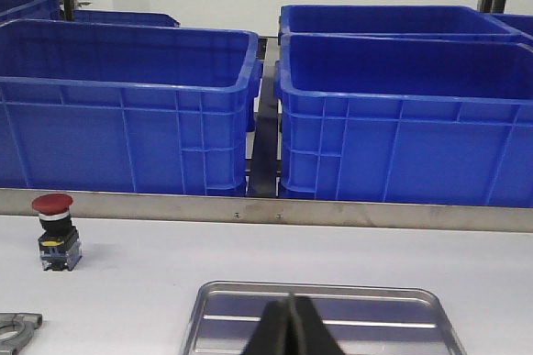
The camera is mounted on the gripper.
(1) How much up-down offset separates the tray located at <396, 334> from the TCP's approach line in the tool frame? [m]
Solution: 0.178 down
(2) How far left or right of the fingertips is the tray located at <396, 334>? [m]
Solution: 0.100 right
(3) If the gripper moves 0.55m in the direction it points, is it still short of the tray located at <396, 334>, or not? True or false?
Solution: False.
